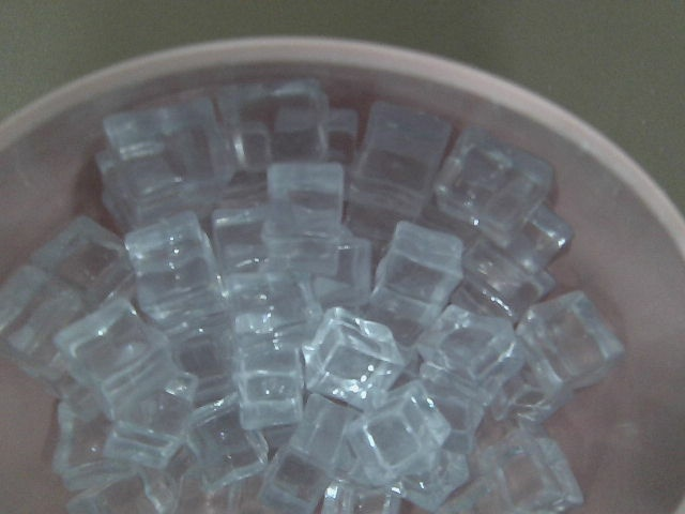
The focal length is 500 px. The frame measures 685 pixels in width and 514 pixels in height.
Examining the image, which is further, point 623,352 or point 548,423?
point 548,423

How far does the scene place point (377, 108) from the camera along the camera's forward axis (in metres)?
0.121

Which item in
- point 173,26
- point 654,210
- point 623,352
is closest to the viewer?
point 654,210

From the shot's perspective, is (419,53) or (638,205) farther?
(419,53)

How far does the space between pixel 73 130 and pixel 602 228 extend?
0.399 feet

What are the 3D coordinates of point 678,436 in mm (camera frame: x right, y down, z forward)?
(90, 47, 133)

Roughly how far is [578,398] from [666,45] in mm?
124

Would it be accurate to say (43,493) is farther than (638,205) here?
Yes

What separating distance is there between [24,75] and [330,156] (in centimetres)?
12.3

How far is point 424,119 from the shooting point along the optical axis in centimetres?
12.1

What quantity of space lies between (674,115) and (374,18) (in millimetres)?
115

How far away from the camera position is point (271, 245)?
0.134 meters

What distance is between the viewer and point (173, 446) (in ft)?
0.505

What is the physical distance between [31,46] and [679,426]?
231 millimetres

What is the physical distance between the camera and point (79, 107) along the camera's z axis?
0.337ft

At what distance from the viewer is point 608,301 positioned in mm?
137

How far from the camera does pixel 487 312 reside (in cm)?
15.2

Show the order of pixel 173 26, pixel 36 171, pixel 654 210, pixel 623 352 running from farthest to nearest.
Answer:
pixel 173 26, pixel 623 352, pixel 36 171, pixel 654 210

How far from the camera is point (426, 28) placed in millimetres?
167

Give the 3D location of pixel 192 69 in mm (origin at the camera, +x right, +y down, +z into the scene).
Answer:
(-31, -40, 104)

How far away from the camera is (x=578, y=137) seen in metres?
0.087

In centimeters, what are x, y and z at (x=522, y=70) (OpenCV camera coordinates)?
(6.3, -6.6, 17.3)

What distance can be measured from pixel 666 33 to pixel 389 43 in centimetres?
9.5
